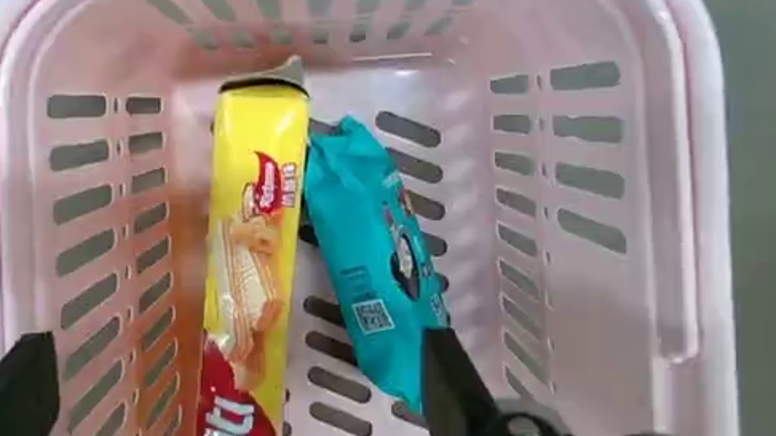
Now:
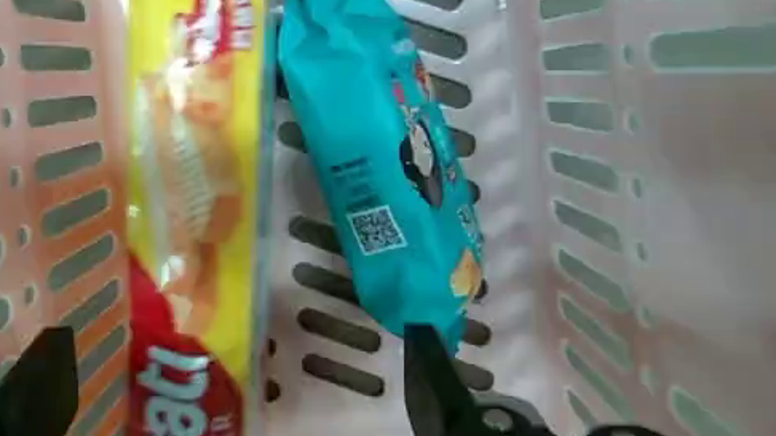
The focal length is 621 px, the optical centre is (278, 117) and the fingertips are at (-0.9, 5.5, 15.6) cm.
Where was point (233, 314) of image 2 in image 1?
[273, 379]
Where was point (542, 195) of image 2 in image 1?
[494, 289]
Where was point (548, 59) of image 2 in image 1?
[499, 195]
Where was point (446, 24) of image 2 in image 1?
[427, 158]
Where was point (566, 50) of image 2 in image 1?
[510, 193]
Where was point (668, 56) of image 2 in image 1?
[566, 224]
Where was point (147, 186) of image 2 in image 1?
[221, 291]
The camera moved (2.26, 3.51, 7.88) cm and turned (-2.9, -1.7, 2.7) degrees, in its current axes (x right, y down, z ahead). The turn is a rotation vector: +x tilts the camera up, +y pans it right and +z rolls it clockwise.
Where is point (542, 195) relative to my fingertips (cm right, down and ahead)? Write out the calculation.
Match in image 1: (494, 289)
Lens distortion: small
Without the rotation = (494, 289) rotated by (2.9, 1.7, -2.7) degrees = (519, 247)
Disparity in y = 247 - 195 = 52 px
Pixels from centre = 247 - 117 = 130 px
Depth = (focal length × move down - pixels from centre × move ahead) / disparity = (621 × 3.51 - 130 × 7.88) / 52 = (2179.71 - 1024.4) / 52 = 1155.31 / 52 = 22.2 cm
Right of the camera = (x - centre x) × depth / focal length = (542 - 278) × 22.2 / 621 = 9.4 cm
Down from the camera = (y - centre y) × depth / focal length = (195 - 117) × 22.2 / 621 = 2.8 cm
From the fingertips = (right, down, depth) - fingertips = (9.4, 2.8, 22.2) - (-0.9, 5.5, 15.6) = (10.3, -2.7, 6.6) cm
Is that point where the fingertips would close? no
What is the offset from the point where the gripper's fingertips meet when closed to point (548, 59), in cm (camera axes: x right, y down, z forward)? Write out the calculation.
Match in image 1: (499, 195)
Lens distortion: small
Without the rotation = (499, 195) rotated by (2.9, 1.7, -2.7) degrees = (522, 153)
Disparity in y = 153 - 59 = 94 px
Pixels from centre = 153 - 117 = 36 px
Depth = (focal length × move down - pixels from centre × move ahead) / disparity = (621 × 3.51 - 36 × 7.88) / 94 = (2179.71 - 283.68) / 94 = 1896.03 / 94 = 20.2 cm
Right of the camera = (x - centre x) × depth / focal length = (548 - 278) × 20.2 / 621 = 8.8 cm
Down from the camera = (y - centre y) × depth / focal length = (59 - 117) × 20.2 / 621 = -1.9 cm
From the fingertips = (right, down, depth) - fingertips = (8.8, -1.9, 20.2) - (-0.9, 5.5, 15.6) = (9.7, -7.4, 4.6) cm
Is that point where the fingertips would close? no
